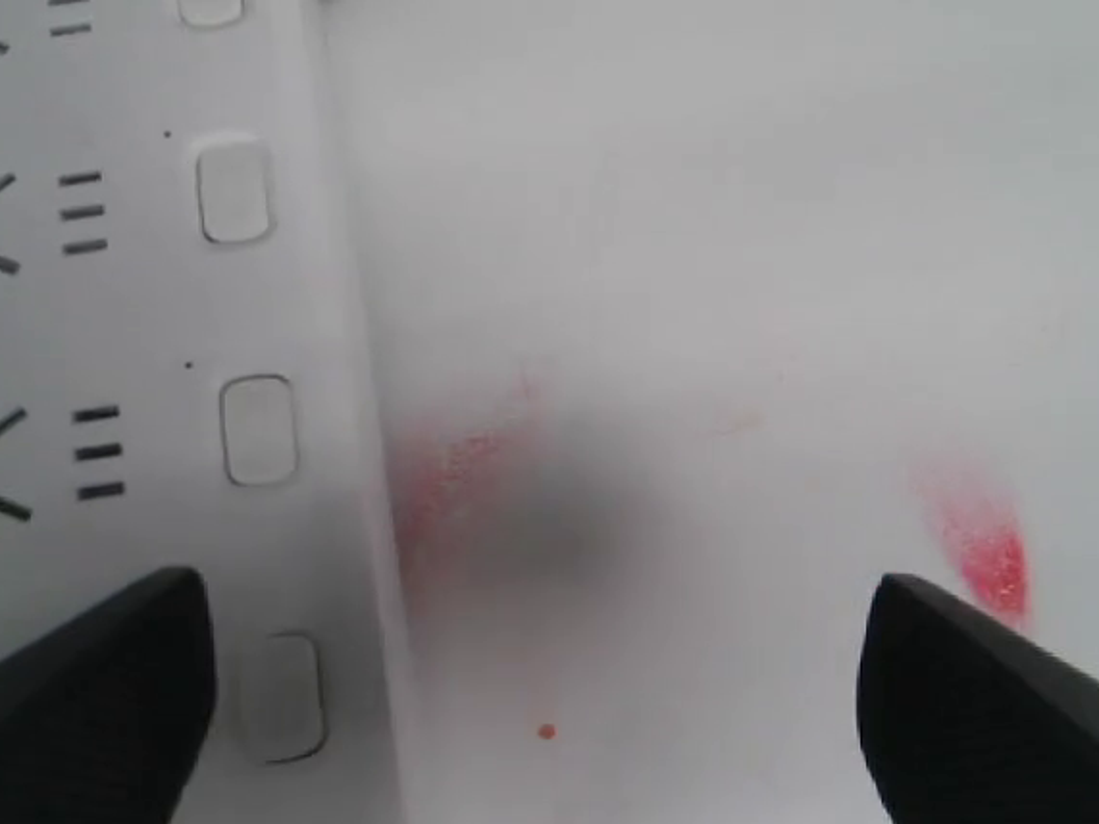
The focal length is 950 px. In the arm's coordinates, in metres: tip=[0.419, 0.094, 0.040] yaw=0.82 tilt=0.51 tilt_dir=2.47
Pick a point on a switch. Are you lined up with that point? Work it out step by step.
Switch: pixel (281, 699)
Spot straight below the gripper: (540, 651)
Error right in the picture ≈ -0.040 m
Error up in the picture ≈ -0.006 m
Picture right, in the arm's axes = (cos(yaw), sin(yaw)) = (cos(0.82), sin(0.82)) = (0.682, 0.731)
Picture up, in the arm's axes = (-sin(yaw), cos(yaw)) = (-0.731, 0.682)
Move = error right · picture right + error up · picture up = -0.040 · (0.682, 0.731) + (-0.006) · (-0.731, 0.682) = (-0.023, -0.033) m
Target = tip + move = (0.419, 0.094) + (-0.023, -0.033) = (0.396, 0.061) m
Length of the move = √((-0.023)² + (-0.033)²) = 0.040 m
Lined up (within 0.02 m)? 0.040 ≥ 0.02, so no
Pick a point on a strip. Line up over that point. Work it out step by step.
Strip: pixel (106, 310)
Spot straight below the gripper: (540, 651)
Error right in the picture ≈ -0.072 m
Error up in the picture ≈ 0.056 m
Picture right, in the arm's axes = (cos(yaw), sin(yaw)) = (cos(0.82), sin(0.82)) = (0.682, 0.731)
Picture up, in the arm's axes = (-sin(yaw), cos(yaw)) = (-0.731, 0.682)
Move = error right · picture right + error up · picture up = -0.072 · (0.682, 0.731) + 0.056 · (-0.731, 0.682) = (-0.090, -0.014) m
Target = tip + move = (0.419, 0.094) + (-0.090, -0.014) = (0.329, 0.080) m
Length of the move = √((-0.090)² + (-0.014)²) = 0.091 m
Lined up before the move (within 0.02 m)? 0.091 ≥ 0.02, so no
